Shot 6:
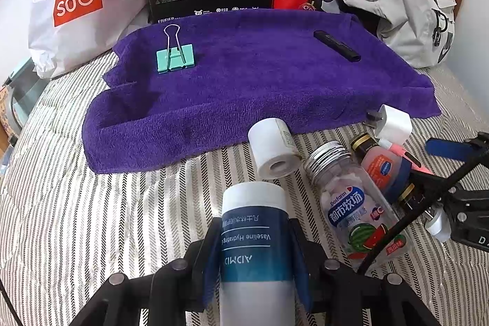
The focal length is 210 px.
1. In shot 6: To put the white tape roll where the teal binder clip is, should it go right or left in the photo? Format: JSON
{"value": "left"}
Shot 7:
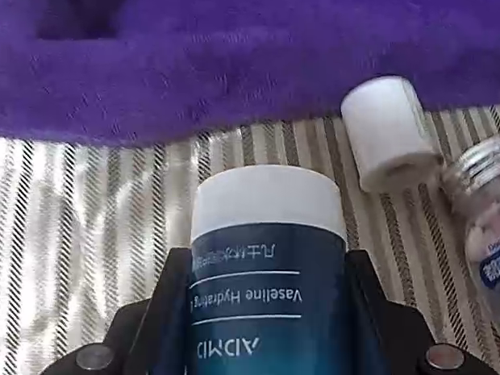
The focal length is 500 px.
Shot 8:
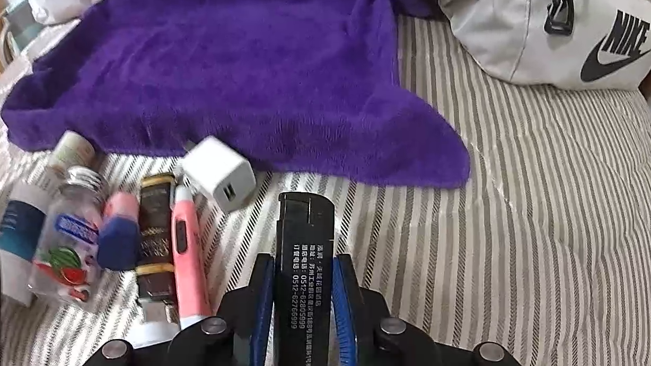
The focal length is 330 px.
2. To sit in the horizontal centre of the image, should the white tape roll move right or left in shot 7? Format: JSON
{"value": "left"}
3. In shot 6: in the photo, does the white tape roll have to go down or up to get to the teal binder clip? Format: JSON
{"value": "up"}
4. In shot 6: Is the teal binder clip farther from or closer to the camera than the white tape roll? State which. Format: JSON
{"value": "farther"}
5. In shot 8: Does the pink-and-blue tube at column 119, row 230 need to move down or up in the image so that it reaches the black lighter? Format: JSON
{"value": "down"}
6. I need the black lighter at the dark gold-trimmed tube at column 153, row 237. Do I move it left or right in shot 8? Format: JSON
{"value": "left"}
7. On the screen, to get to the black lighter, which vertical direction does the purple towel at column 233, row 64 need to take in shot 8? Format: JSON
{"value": "down"}
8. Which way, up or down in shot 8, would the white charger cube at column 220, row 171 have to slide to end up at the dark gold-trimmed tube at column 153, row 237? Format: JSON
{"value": "down"}
